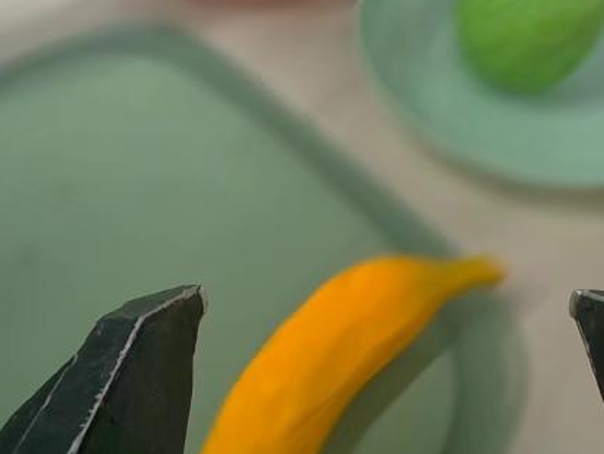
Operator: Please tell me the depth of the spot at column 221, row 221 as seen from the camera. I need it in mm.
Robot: Around 255 mm.
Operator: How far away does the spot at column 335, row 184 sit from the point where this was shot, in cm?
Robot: Somewhere near 26.1 cm.
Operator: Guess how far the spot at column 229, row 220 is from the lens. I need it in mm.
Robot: Estimated at 256 mm.
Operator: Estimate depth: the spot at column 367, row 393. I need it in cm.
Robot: Somewhere near 20.8 cm.
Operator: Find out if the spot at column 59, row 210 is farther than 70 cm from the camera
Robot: no
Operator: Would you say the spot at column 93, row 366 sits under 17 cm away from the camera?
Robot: yes
